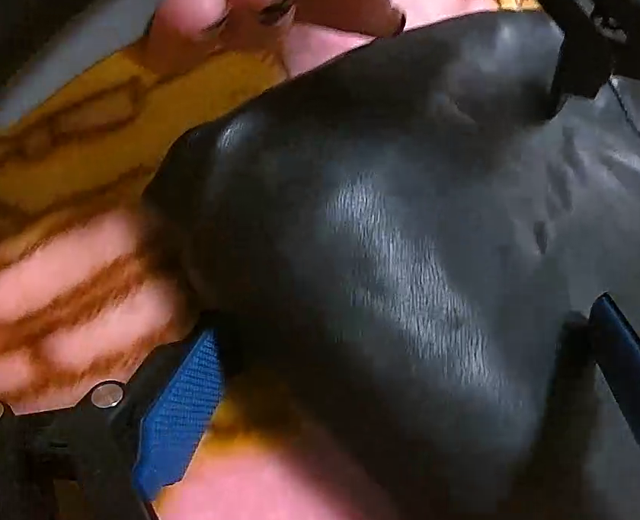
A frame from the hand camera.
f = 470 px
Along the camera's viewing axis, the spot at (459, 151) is 0.121 m out.
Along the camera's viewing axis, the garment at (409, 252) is 0.105 m out.
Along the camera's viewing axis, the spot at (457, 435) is 0.095 m out.
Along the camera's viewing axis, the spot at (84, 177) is 0.115 m out.
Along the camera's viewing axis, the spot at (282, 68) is 0.155 m out.
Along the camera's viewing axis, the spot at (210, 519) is 0.094 m out.
